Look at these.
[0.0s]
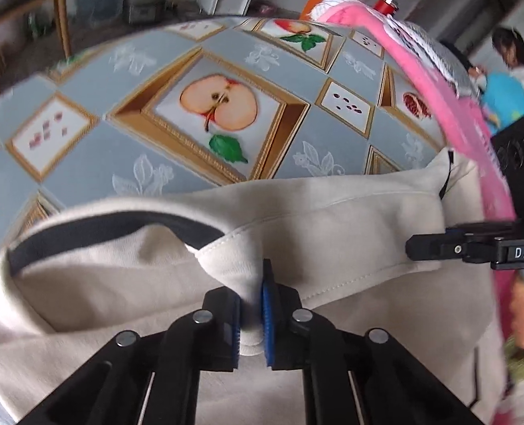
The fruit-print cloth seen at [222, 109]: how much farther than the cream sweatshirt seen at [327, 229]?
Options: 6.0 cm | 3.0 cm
6.0 cm
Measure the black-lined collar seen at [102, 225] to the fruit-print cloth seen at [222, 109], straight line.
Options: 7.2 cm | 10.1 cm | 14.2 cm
14.2 cm
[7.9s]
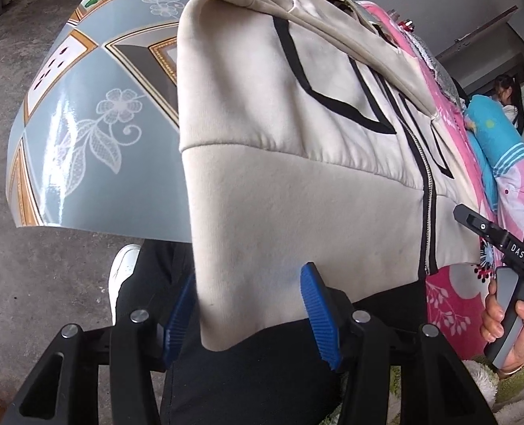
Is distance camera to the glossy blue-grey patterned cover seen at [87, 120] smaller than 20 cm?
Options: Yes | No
Yes
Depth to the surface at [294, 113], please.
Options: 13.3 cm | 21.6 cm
13.3 cm
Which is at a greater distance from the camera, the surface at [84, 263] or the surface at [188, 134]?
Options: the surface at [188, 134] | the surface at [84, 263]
the surface at [84, 263]
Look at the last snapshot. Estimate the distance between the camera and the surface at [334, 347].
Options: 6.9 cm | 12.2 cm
6.9 cm
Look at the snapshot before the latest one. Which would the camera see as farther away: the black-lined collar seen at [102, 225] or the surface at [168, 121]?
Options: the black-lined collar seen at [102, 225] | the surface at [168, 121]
the surface at [168, 121]
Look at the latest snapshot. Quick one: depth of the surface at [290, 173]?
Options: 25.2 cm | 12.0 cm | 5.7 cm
12.0 cm
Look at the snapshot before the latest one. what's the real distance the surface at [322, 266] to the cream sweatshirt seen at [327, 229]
2.1 cm
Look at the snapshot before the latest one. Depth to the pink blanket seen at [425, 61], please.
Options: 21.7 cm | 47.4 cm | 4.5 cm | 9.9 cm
47.4 cm
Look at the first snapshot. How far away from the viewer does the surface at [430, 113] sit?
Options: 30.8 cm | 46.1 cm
30.8 cm
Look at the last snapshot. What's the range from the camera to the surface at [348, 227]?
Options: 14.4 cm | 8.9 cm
14.4 cm
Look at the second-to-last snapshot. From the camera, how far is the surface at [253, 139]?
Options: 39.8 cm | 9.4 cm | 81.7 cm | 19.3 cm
19.3 cm
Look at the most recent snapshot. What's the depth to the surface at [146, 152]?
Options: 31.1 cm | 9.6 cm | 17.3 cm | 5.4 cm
9.6 cm
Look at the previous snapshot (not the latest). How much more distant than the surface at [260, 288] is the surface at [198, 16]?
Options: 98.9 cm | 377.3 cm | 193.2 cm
98.9 cm
